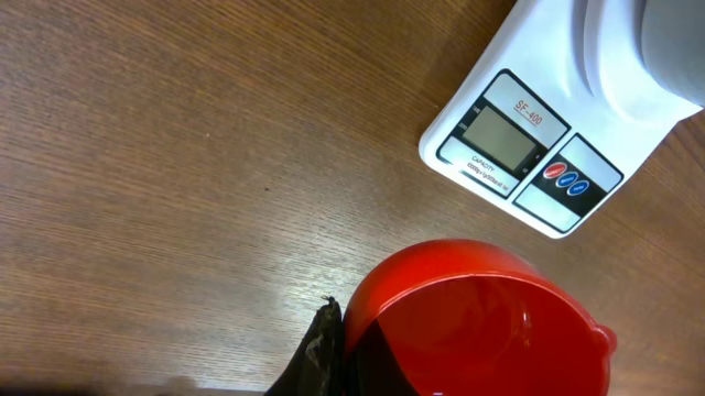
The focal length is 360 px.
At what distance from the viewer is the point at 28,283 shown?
0.565 feet

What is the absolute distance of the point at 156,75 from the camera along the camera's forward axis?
151mm

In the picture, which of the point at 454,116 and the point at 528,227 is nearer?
the point at 454,116

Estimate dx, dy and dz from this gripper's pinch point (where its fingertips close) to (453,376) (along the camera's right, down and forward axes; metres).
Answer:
(0.029, 0.016, 0.003)

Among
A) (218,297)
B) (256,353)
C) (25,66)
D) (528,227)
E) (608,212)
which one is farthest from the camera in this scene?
(608,212)

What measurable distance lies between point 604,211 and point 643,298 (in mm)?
169

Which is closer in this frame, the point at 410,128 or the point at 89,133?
the point at 89,133

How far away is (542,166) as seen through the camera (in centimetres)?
22.0

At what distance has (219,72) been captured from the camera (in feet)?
0.519

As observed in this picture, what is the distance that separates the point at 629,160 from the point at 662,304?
27.2 cm

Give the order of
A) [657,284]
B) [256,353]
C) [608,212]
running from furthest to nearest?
[657,284]
[608,212]
[256,353]

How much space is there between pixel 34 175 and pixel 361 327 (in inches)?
6.45

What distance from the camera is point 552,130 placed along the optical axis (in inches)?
8.10

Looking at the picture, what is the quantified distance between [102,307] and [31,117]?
0.337 ft

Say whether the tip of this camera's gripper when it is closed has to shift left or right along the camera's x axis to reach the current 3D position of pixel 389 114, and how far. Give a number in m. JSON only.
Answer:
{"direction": "right", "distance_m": 0.020}

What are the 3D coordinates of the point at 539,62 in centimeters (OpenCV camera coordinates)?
(9.4, -6.9, 18.0)

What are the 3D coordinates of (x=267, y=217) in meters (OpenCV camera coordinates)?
(-0.047, 0.010, 0.197)

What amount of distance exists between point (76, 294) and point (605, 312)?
448 millimetres

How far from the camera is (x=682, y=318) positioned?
1.415 ft

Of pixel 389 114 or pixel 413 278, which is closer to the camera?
pixel 413 278

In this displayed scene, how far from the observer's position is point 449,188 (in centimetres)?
22.8

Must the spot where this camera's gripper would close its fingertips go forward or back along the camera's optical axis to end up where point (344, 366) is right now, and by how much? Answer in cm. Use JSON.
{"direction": "back", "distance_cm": 2.4}

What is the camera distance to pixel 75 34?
137mm

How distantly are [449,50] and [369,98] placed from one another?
0.164ft

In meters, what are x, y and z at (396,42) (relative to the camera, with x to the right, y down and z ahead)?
(0.021, -0.078, 0.176)

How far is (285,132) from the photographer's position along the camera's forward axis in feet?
0.589

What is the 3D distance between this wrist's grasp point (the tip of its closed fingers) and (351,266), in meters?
0.137
